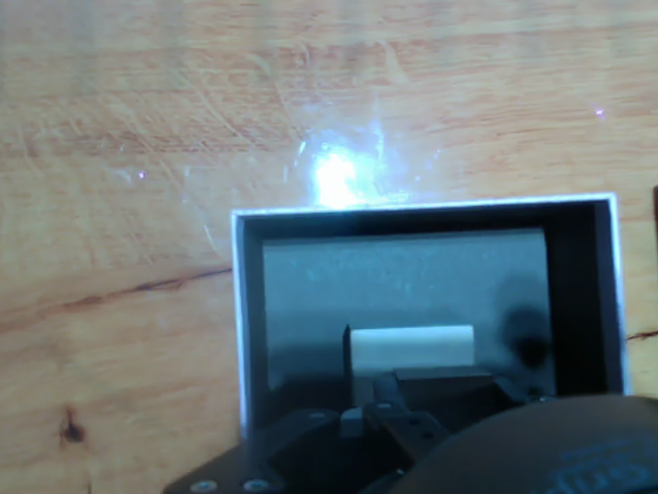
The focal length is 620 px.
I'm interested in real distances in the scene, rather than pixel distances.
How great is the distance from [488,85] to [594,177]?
0.071m

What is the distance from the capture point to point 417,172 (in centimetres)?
31.2

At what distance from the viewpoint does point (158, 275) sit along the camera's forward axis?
308mm

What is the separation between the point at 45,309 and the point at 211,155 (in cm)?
11.0

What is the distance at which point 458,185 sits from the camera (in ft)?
1.023

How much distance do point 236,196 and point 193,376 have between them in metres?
0.091

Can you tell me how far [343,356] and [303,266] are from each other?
47mm

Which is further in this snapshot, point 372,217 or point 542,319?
point 542,319

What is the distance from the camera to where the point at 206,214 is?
1.016 ft

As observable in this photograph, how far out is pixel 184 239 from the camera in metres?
0.309

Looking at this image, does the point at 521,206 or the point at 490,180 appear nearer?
the point at 521,206

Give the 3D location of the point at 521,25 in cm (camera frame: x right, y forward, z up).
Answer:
(9.8, 31.7, 11.3)

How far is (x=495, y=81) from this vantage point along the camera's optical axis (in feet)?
1.033

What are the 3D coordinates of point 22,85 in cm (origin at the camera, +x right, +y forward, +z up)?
(-15.2, 31.1, 8.0)

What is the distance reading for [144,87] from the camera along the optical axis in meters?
0.312

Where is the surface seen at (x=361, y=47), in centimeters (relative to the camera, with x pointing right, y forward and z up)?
(1.6, 31.5, 10.1)

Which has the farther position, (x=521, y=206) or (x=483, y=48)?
(x=483, y=48)

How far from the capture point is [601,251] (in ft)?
0.792

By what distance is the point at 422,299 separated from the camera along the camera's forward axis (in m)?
0.302

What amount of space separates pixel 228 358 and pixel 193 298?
0.034m

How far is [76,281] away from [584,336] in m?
0.238
